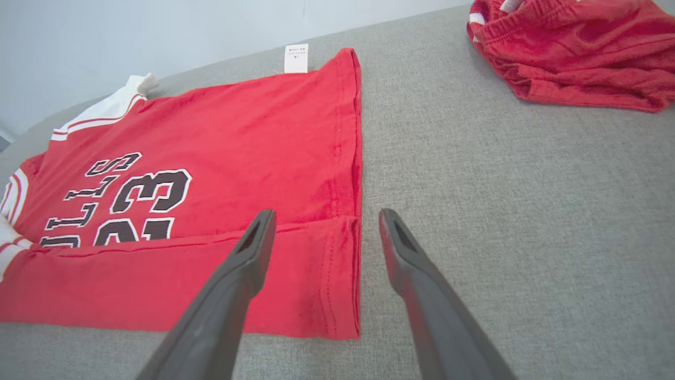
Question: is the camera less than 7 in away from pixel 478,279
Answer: yes

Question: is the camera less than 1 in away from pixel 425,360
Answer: no

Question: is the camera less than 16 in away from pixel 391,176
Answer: yes

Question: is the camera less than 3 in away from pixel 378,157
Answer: no

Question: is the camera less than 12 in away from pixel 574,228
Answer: yes

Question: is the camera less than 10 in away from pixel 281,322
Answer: yes

